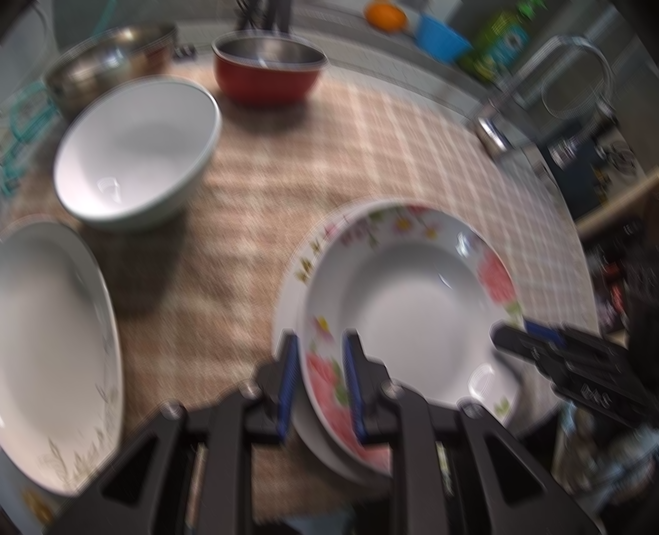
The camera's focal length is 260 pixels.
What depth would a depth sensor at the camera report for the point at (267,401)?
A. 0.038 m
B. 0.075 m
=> B
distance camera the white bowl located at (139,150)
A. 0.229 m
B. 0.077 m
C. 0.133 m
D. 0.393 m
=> C
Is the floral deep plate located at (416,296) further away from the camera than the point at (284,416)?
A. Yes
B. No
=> A
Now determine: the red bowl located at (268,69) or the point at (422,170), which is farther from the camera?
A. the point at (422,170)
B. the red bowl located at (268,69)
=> A
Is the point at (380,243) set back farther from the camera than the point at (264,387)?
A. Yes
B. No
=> A
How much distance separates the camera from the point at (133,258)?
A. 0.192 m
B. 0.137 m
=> B
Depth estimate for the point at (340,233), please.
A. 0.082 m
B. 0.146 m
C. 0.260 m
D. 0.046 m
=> B
